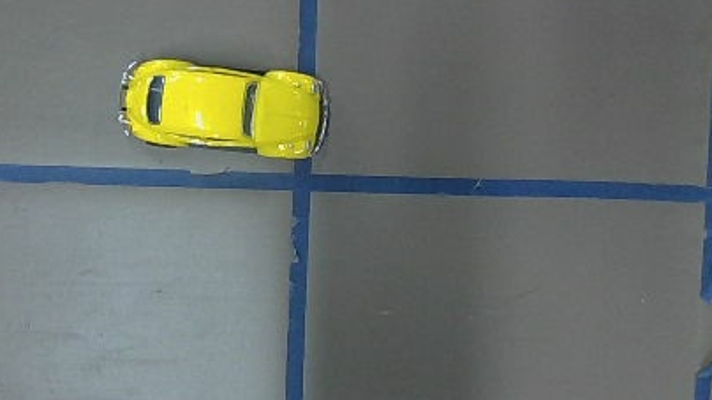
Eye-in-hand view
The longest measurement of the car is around 4.4 inches.
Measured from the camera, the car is 17.1 inches away.
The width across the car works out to 1.7 inches.
